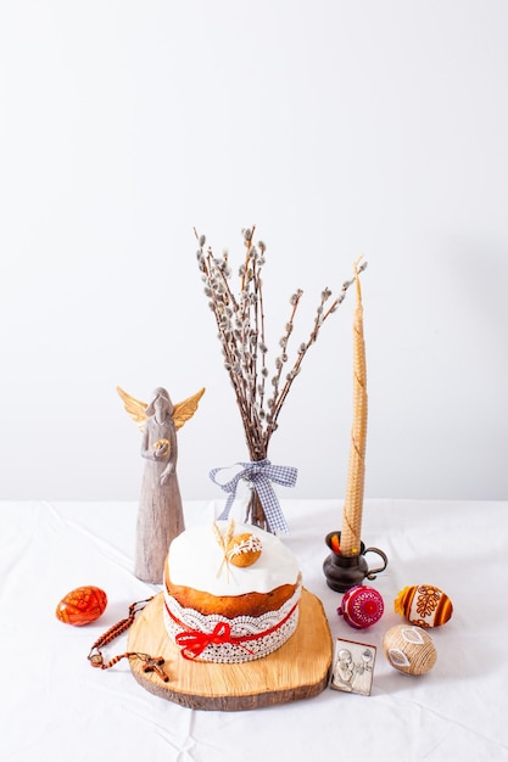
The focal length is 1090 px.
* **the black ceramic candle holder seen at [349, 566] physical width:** 0.08 metres.
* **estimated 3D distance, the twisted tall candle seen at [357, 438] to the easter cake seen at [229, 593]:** 0.26 metres.
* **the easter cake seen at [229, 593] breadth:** 0.15 metres.
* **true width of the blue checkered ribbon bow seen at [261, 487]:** 0.11 metres.
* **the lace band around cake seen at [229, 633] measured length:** 0.13 metres.
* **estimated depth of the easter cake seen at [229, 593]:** 1.14 metres.
